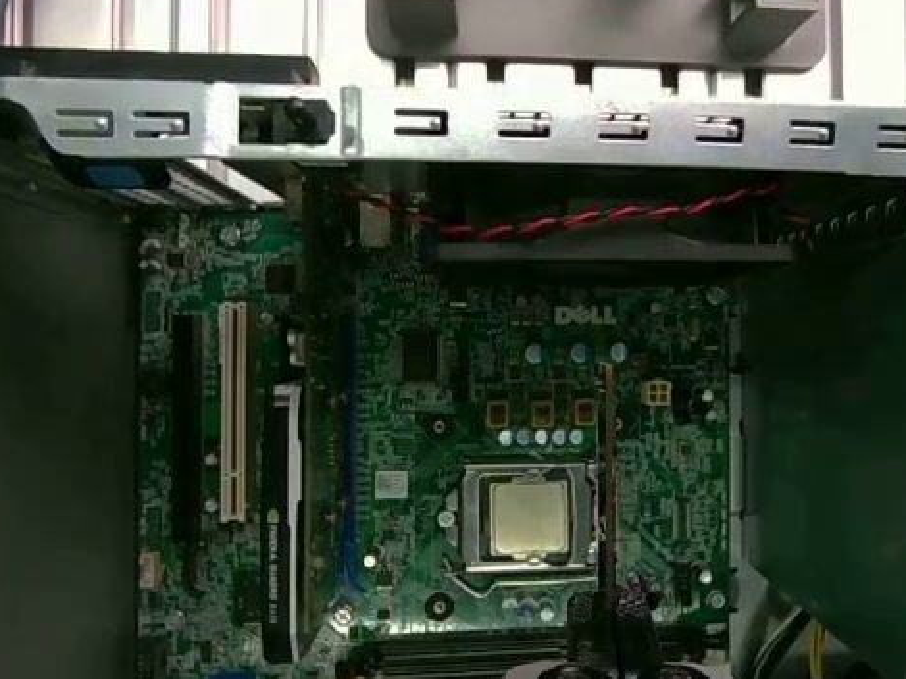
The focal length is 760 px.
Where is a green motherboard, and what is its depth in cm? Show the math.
Position in the image: (377, 451)
Opposite edges: (141, 478), (727, 493)
Size in pixels = √((727 - 141)² + (493 - 478)²) = 586 px
Actual size ≈ 24.3 cm
Distance = focal length · actual size / size in pixels = 760 · 24.3 / 586 = 31.5 cm
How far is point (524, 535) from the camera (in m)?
0.316
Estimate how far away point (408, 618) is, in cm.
31.5
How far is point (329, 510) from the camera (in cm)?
27.2
